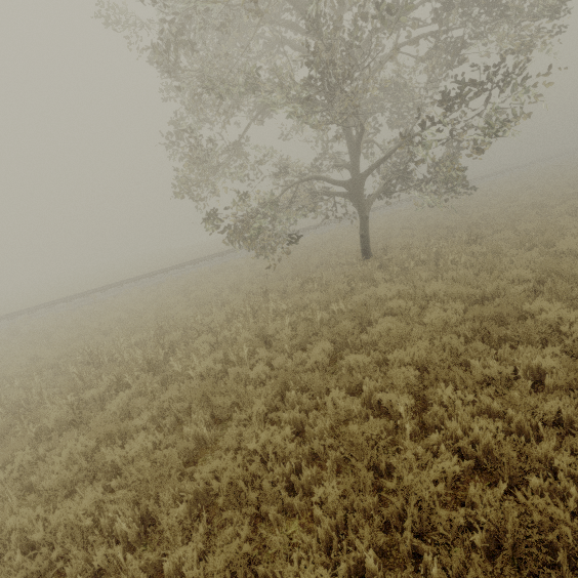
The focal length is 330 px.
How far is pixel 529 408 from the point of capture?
14.4ft

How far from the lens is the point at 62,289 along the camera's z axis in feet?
113

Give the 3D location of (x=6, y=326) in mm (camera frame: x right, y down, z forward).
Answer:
(-17022, 2236, 19960)

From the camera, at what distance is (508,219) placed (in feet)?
48.7

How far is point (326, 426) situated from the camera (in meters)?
5.14

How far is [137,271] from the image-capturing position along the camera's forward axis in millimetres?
32126

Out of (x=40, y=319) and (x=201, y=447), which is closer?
(x=201, y=447)

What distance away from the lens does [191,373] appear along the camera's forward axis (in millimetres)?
7599

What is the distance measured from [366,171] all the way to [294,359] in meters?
8.70

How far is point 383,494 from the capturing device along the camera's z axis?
3712mm

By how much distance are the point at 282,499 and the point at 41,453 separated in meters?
4.95

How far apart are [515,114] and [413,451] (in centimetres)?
1040

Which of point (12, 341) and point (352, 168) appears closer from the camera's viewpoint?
point (352, 168)

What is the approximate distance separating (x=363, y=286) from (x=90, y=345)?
30.9 feet

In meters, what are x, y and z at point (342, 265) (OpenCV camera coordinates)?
(2.50, -1.08, 15.19)

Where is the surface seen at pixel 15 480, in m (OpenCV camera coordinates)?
(-5.00, 3.49, 6.13)

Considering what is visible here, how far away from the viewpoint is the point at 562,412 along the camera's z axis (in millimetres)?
4450

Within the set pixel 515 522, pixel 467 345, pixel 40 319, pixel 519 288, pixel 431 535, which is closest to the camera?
pixel 515 522

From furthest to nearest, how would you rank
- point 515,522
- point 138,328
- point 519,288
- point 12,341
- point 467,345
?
point 12,341 > point 138,328 > point 519,288 > point 467,345 > point 515,522

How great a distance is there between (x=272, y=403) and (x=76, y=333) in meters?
11.6

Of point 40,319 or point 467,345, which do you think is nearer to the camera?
point 467,345

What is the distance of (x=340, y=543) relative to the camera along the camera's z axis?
12.0ft
